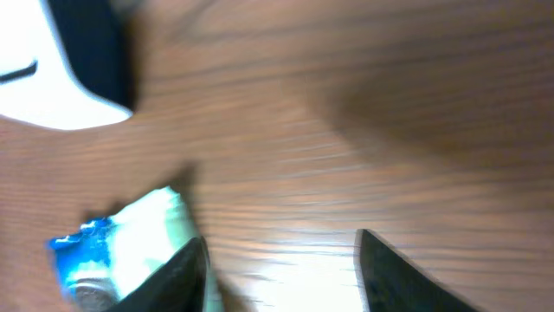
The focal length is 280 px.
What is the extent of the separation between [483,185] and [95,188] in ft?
0.934

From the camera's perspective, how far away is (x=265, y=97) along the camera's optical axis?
187 millimetres

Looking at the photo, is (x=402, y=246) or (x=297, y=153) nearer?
(x=402, y=246)

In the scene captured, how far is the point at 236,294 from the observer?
0.193 metres

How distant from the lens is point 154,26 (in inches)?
8.81

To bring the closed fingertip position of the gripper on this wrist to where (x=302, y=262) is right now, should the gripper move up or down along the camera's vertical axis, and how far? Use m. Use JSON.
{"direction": "down", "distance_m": 0.033}

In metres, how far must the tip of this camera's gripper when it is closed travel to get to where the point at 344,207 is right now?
0.083

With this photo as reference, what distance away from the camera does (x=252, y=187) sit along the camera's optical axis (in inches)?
7.48

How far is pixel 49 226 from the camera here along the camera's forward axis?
0.270 meters

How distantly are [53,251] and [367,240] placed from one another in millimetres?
256

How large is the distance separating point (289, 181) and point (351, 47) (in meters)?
0.090

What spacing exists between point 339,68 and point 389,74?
29mm

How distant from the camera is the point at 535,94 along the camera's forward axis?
134mm

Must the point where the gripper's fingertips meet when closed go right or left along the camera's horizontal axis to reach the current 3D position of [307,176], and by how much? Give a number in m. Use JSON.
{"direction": "right", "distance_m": 0.021}

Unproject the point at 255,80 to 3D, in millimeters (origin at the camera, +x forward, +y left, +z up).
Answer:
(189, 13, 50)

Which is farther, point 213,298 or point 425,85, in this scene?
point 213,298

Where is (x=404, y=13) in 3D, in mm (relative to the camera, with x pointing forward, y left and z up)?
(156, -73, 79)

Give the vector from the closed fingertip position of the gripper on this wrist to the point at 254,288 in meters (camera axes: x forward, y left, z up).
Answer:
(0.093, 0.013, -0.055)

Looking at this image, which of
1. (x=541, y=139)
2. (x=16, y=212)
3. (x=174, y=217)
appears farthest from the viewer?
(x=16, y=212)

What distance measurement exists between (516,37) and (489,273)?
0.118 meters

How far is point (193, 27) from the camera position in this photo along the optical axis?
0.687ft

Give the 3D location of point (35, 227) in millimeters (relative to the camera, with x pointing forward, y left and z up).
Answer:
(278, 238, -73)

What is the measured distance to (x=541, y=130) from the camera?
0.133m

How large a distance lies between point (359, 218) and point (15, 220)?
1.137 feet

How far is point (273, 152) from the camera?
0.604 feet

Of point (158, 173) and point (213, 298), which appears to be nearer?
point (213, 298)

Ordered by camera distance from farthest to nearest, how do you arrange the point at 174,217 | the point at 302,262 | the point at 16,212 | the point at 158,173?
the point at 16,212, the point at 158,173, the point at 174,217, the point at 302,262
